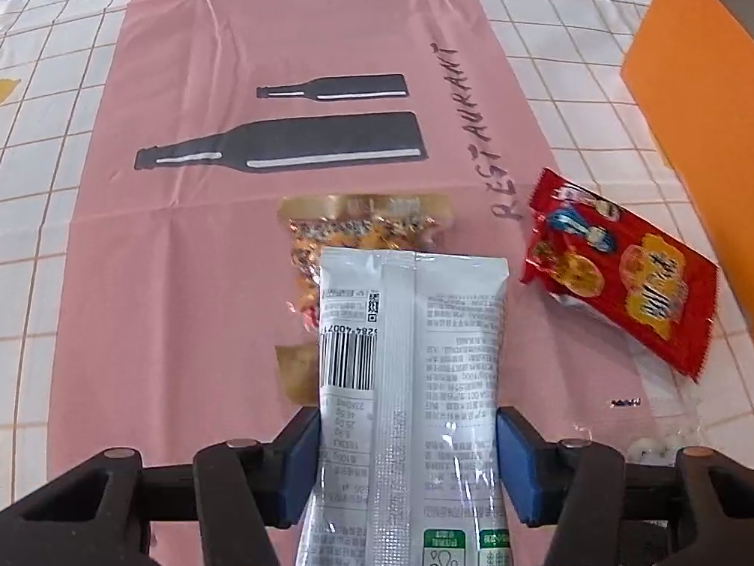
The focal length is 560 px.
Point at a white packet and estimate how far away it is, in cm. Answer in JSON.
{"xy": [412, 379], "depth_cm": 15.2}
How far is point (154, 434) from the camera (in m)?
0.23
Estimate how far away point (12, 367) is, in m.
0.23
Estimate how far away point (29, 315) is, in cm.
24.5
